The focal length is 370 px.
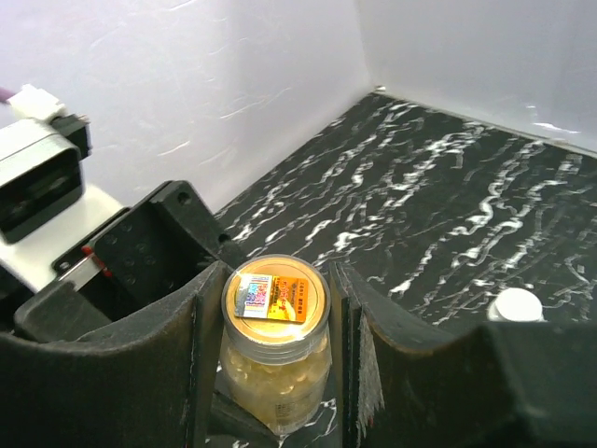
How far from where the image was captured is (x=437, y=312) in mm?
467

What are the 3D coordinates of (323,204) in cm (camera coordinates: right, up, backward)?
(4.3, 4.0, -65.2)

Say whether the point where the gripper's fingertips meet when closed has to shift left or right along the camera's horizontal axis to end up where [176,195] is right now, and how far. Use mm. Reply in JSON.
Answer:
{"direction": "left", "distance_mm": 58}

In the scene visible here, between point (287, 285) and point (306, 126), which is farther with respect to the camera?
point (306, 126)

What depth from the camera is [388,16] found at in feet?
2.334

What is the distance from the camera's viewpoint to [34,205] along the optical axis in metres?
0.160

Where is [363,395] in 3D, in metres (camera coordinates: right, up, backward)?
(0.016, -0.041, -0.089)

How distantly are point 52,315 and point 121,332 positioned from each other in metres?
0.101

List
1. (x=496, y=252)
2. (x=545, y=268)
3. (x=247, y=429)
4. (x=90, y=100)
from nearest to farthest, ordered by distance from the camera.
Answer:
(x=247, y=429), (x=545, y=268), (x=496, y=252), (x=90, y=100)

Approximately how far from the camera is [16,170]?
141mm

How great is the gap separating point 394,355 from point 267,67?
70.9 cm

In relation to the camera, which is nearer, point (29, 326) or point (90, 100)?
point (29, 326)

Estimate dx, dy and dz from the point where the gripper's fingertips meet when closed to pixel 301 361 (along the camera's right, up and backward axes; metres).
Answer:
(0.009, -0.036, 0.005)

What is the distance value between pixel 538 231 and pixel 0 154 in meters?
0.570

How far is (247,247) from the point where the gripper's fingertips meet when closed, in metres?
0.498

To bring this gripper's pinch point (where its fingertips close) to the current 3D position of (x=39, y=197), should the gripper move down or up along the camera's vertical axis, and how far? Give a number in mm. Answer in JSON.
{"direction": "up", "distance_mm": 30}

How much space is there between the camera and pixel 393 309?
0.305 ft

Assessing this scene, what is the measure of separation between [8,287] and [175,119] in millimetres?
477

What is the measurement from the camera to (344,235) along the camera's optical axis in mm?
594

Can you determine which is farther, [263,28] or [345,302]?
[263,28]

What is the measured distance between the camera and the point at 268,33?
65.9 centimetres

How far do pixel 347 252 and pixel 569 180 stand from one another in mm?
343

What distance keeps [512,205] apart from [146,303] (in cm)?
52.7

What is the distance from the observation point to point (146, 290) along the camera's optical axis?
0.645 ft

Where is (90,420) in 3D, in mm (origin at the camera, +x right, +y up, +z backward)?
(-31, -28, -53)

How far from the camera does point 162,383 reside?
7.4 cm

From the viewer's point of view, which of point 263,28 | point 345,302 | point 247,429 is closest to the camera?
point 345,302
